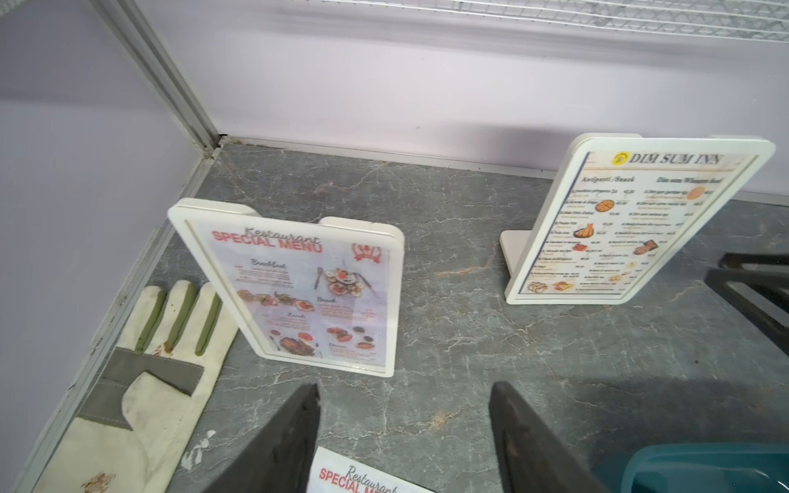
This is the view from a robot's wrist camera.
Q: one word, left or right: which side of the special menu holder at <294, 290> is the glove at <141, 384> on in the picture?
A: left
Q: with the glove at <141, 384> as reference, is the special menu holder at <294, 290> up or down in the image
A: up
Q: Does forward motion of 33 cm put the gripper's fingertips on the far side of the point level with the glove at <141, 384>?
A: yes
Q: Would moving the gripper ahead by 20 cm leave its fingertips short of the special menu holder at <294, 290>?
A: no
